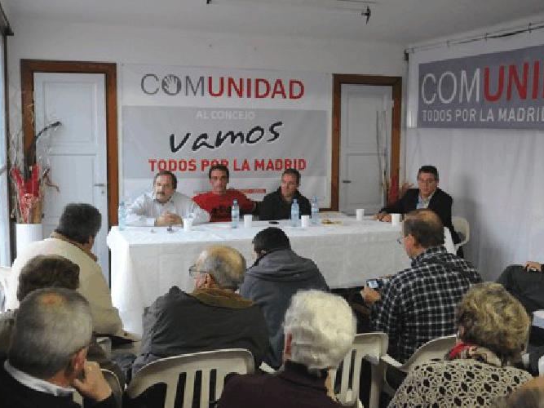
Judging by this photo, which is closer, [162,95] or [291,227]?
[291,227]

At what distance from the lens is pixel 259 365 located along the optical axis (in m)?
2.46

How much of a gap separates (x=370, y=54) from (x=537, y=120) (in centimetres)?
212

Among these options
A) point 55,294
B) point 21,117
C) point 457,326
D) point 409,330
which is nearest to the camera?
point 55,294

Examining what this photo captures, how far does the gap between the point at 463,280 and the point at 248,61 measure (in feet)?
14.1

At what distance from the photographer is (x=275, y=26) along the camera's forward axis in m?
5.98

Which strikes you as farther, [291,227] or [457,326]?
[291,227]

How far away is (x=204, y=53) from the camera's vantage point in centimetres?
636

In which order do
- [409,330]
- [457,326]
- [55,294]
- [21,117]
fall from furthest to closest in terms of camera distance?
[21,117] > [409,330] > [457,326] > [55,294]

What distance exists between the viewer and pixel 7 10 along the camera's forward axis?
16.9ft

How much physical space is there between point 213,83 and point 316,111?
110 centimetres

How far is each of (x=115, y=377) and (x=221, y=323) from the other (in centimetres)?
42

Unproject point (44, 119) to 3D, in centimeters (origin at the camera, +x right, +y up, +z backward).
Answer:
(-198, 73, -594)

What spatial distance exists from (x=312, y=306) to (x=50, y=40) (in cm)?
473

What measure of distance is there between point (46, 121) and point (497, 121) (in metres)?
3.89

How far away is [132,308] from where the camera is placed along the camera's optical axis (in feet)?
13.6

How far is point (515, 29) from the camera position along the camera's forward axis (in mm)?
5578

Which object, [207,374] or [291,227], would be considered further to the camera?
[291,227]

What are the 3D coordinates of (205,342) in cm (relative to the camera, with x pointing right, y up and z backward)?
(-22, -47, -232)

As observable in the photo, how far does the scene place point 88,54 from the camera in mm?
5968

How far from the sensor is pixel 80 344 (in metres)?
1.65

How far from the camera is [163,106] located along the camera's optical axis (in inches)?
247

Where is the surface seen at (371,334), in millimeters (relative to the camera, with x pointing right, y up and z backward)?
(384, -505, -2636)
